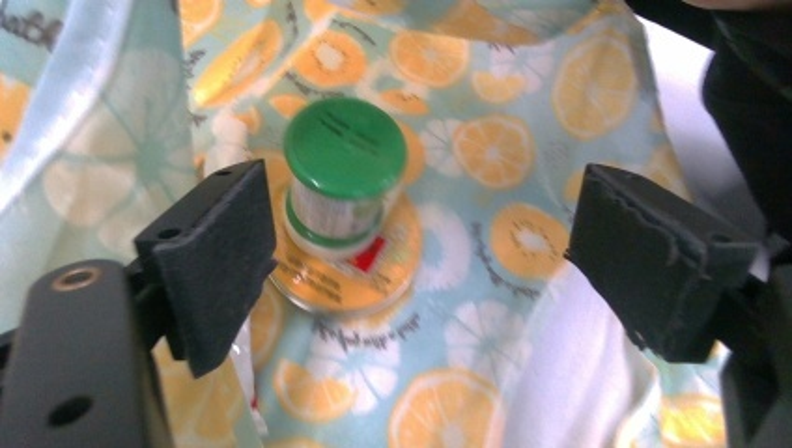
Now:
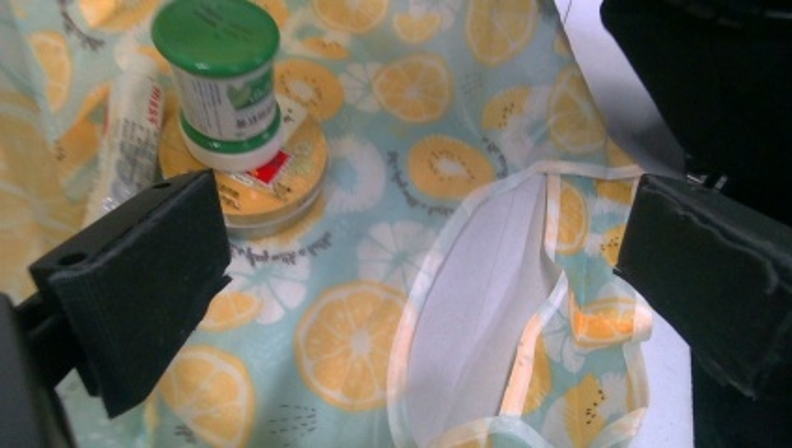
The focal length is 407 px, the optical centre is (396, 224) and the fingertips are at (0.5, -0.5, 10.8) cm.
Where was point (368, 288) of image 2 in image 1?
[457, 377]
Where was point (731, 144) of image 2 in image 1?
out of view
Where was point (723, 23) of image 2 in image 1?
out of view
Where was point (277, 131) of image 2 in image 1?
[378, 223]
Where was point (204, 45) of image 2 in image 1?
[326, 155]
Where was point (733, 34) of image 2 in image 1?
out of view
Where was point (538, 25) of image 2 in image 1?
[636, 102]
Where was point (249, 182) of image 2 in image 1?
[348, 271]
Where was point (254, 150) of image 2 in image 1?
[356, 243]
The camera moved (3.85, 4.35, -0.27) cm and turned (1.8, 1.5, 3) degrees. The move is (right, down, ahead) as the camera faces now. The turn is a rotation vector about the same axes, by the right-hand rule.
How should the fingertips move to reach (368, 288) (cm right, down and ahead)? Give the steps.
In image 1: (457, 377)
Lens distortion: small
With the camera's turn undone = (457, 377) rotated by (-1.8, -1.5, -3) degrees = (455, 388)
Disparity in y = 388 - 288 = 100 px
Pixels from centre = 388 - 224 = 164 px
Depth = (focal length * move down - pixels from centre * move ahead) / disparity = (407 * 4.35 - 164 * (-0.27)) / 100 = (1770.45 - (-44.28)) / 100 = 1814.73 / 100 = 18.1 cm
Right of the camera = (x - centre x) * depth / focal length = (368 - 396) * 18.1 / 407 = -1.2 cm
Down from the camera = (y - centre y) * depth / focal length = (288 - 224) * 18.1 / 407 = 2.8 cm
Offset = (right, down, depth) - fingertips = (-1.2, 2.8, 18.1) - (0.5, -0.5, 10.8) = (-1.7, 3.3, 7.3) cm
Is that point where the fingertips would close? no
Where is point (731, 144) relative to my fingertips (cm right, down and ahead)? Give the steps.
In image 1: out of view, so can't triangulate
Depth by eye ≈ 22.1 cm
Right of the camera ≈ 18.4 cm
Down from the camera ≈ -4.4 cm
Offset = (right, down, depth) - fingertips = (18.4, -4.4, 22.1) - (0.5, -0.5, 10.8) = (17.9, -3.9, 11.3) cm
Is that point where the fingertips would close? no
